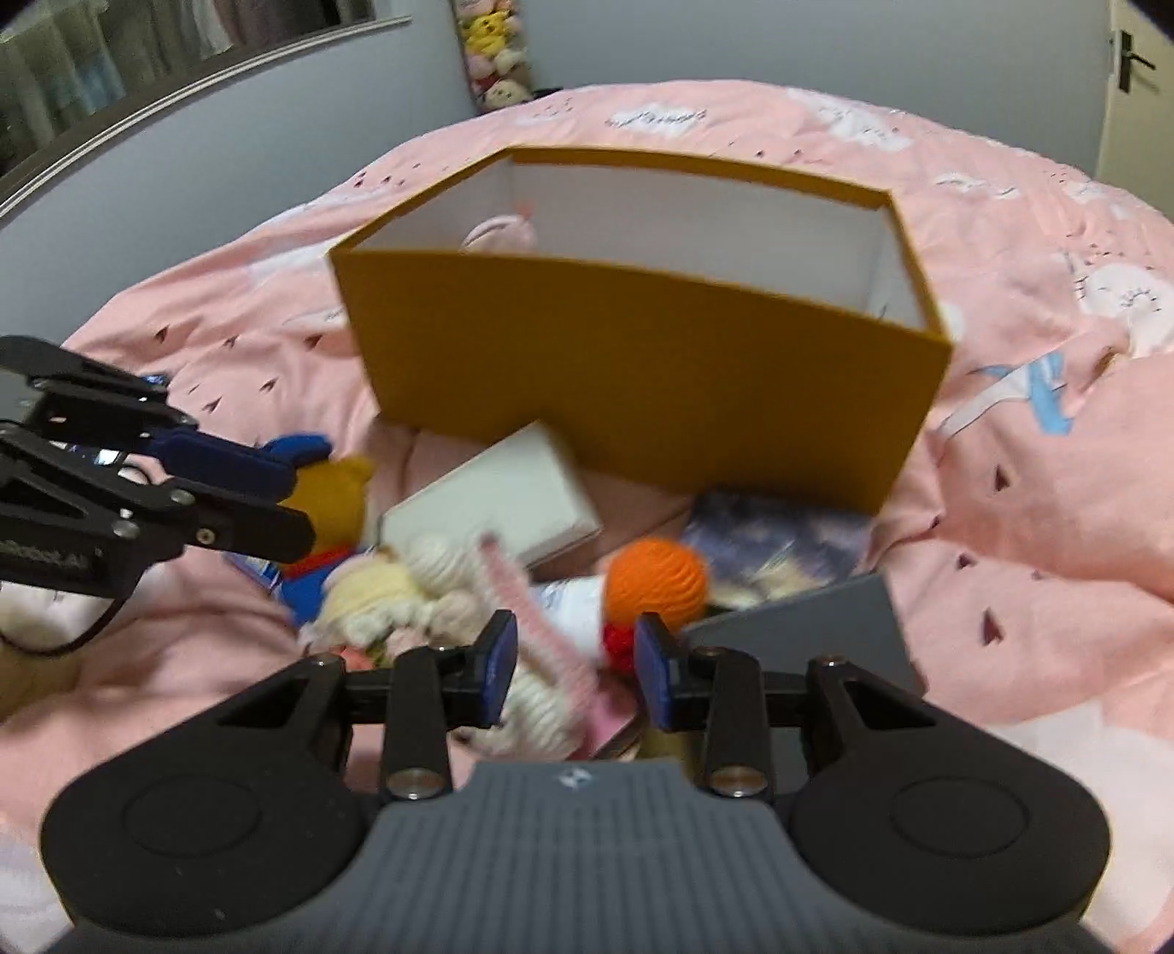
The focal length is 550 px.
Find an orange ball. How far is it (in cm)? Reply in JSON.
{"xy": [654, 574], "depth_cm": 20.5}
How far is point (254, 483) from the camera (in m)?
0.18
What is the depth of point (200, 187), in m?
1.08
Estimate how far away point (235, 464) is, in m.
0.18
